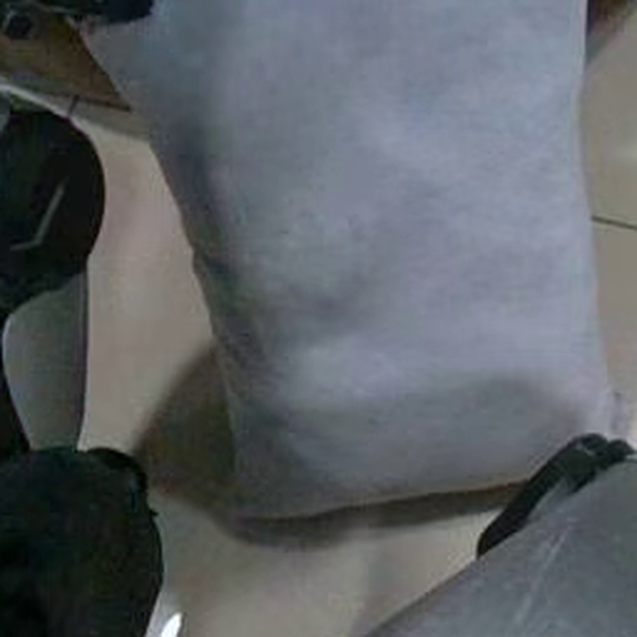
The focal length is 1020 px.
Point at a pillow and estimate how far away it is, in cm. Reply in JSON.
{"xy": [386, 162], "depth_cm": 47.1}
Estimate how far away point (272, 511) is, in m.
0.67
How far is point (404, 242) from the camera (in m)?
0.50
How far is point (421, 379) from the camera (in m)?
0.56
